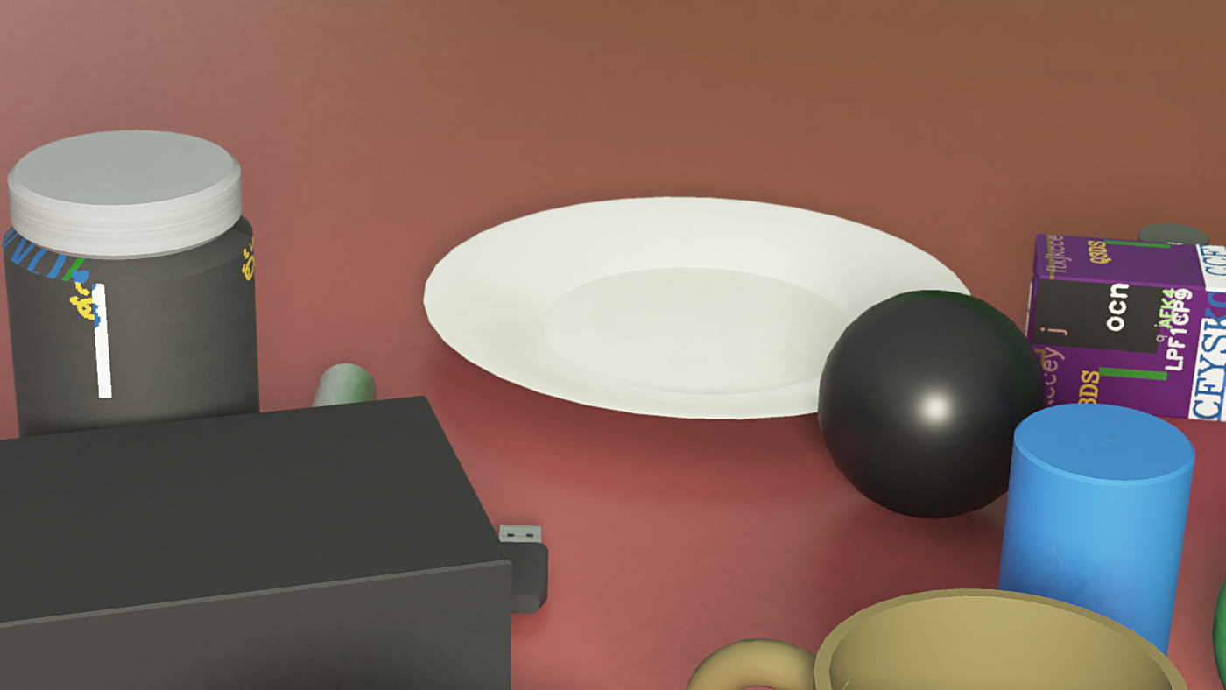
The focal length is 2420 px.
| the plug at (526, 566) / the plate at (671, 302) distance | 196 mm. |
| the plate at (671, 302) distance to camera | 835 mm. |
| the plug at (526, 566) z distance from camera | 659 mm. |
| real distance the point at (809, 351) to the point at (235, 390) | 223 mm. |
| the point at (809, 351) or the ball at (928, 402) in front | The ball at (928, 402). |
